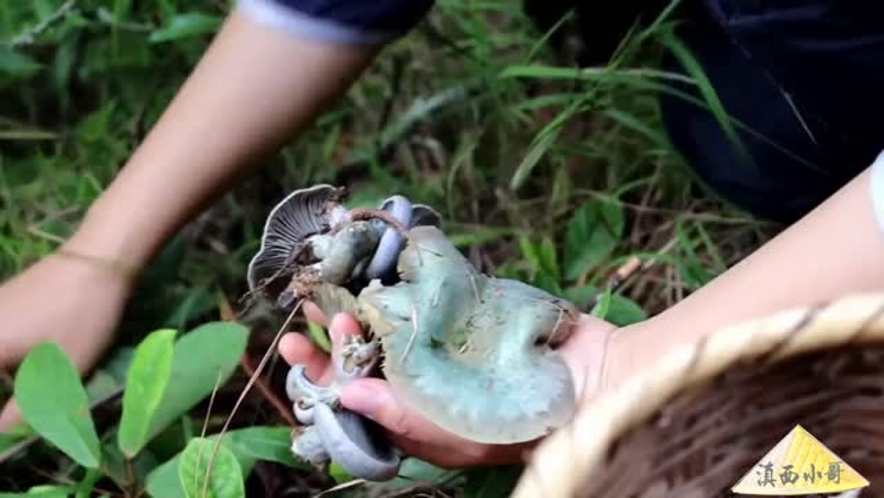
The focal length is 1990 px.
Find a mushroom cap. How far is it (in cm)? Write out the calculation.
Position in the image: (473, 346)
Edge pixels: (401, 274), (561, 423)
Apparent span = √((561 - 401)² + (423 - 274)²) = 219 px
Actual span ≈ 10.0 cm
Depth = focal length × actual span / apparent span = 1990 × 10.0 / 219 = 90.9 cm
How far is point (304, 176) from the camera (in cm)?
129.1
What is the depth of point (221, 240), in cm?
127.3
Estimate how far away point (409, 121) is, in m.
1.313
